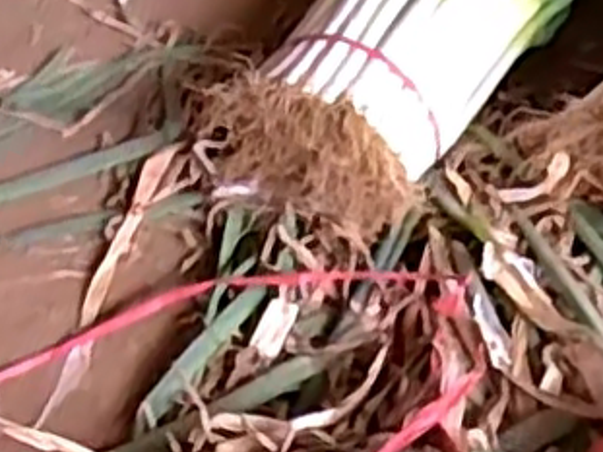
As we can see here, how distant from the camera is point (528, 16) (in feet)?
4.087

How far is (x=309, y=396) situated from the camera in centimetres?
99.4

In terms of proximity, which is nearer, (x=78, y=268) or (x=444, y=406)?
(x=444, y=406)

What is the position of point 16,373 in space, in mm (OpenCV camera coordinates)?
(-260, 134, 1041)

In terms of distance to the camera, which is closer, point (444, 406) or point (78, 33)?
point (444, 406)

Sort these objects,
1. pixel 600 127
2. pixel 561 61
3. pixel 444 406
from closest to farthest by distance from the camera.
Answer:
pixel 444 406, pixel 600 127, pixel 561 61

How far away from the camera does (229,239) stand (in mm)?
1142

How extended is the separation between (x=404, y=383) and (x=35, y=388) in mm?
331

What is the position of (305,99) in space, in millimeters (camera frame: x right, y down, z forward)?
(4, -122, 1073)

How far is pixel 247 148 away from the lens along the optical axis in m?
1.147

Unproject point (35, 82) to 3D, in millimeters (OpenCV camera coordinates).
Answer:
(-317, -171, 1328)

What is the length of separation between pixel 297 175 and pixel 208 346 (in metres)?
0.204

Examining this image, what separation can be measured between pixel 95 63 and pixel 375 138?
448mm

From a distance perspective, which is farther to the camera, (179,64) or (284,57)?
(179,64)

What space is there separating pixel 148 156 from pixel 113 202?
0.066 meters

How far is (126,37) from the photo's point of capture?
4.589ft

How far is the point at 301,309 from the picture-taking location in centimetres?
106.1

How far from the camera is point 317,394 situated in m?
0.993

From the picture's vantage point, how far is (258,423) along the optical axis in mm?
902

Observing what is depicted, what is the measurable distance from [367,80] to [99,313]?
1.140ft

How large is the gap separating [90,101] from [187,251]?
10.55 inches

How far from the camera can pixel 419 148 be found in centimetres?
112.8

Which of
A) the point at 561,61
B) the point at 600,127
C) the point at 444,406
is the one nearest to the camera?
the point at 444,406
